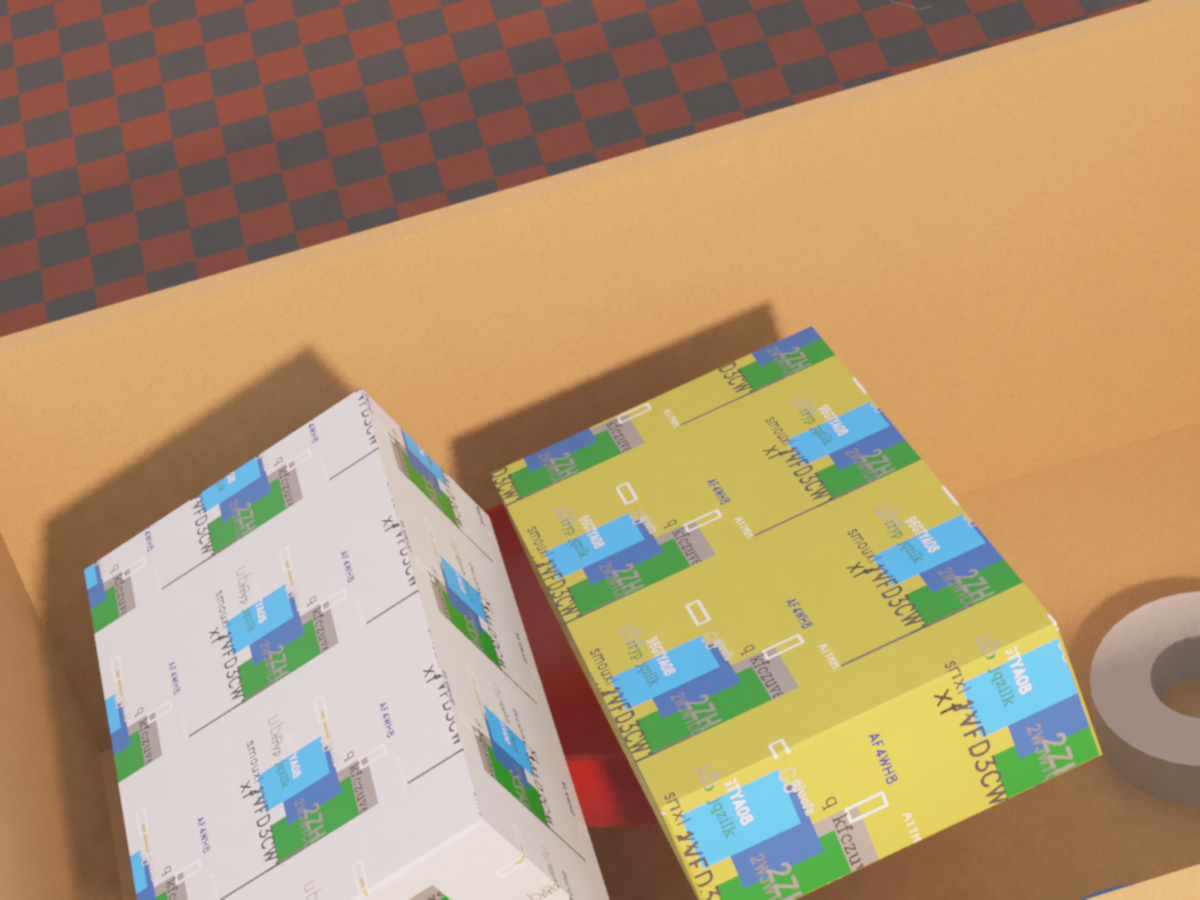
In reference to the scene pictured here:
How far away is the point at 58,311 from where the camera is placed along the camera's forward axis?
112.4 centimetres

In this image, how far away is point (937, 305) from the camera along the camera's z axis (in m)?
0.916

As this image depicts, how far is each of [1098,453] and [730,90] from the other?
249 mm

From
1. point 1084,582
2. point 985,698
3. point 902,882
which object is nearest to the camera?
point 985,698

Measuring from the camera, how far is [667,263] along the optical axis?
88.0 cm

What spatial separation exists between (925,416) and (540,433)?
126 millimetres

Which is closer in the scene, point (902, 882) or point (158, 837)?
point (158, 837)

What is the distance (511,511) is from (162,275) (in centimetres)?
35.7

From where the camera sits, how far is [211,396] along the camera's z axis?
2.859ft

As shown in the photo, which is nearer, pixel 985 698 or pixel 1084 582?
pixel 985 698

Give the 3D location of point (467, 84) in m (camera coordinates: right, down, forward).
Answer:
(-0.052, -0.144, 1.181)

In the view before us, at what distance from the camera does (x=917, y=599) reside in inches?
27.78

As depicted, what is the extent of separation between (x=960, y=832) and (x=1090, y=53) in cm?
22.9

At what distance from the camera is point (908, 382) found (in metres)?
0.935

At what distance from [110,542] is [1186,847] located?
329 millimetres

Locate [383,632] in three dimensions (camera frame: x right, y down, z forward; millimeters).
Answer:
(-52, 44, 718)

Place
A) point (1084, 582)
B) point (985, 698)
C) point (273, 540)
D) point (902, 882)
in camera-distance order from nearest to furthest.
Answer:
point (985, 698)
point (273, 540)
point (902, 882)
point (1084, 582)

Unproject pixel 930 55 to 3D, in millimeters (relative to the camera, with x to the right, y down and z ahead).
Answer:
(126, -150, 1143)

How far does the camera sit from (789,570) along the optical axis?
73.6 centimetres

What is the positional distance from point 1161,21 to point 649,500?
21.5 cm

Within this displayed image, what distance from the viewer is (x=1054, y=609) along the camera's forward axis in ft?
3.055

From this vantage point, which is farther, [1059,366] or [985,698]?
[1059,366]

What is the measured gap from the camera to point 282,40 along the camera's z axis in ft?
4.013
